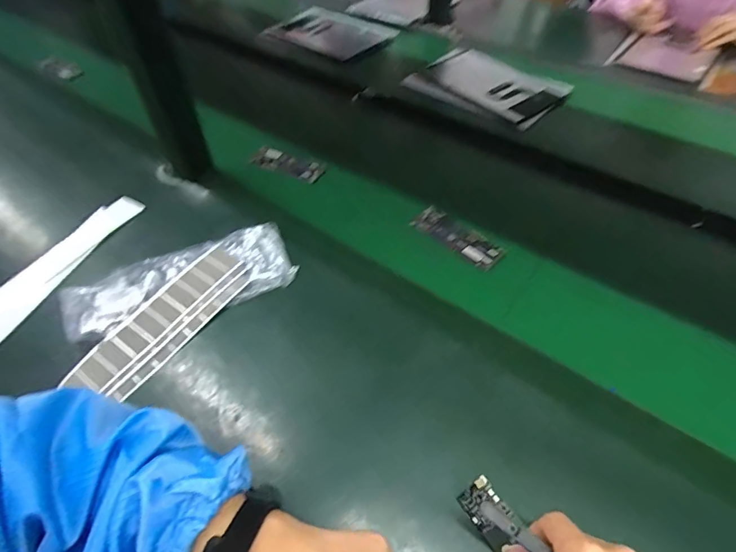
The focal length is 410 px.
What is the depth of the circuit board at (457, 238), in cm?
52.3
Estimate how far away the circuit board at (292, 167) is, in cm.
61.8
